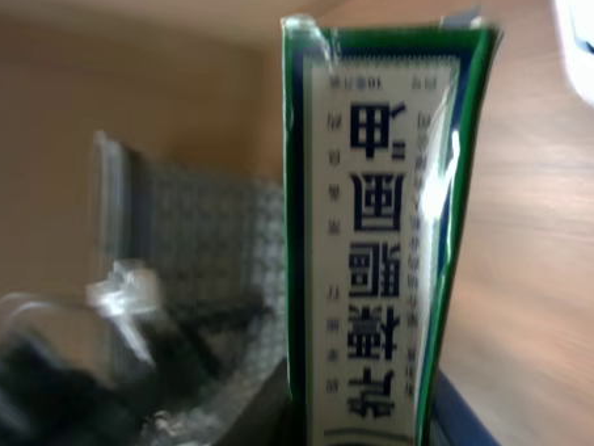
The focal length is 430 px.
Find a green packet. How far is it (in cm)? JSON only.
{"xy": [384, 84], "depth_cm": 6.2}
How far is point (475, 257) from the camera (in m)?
0.393
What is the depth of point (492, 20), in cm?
38.0
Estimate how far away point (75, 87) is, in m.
0.722
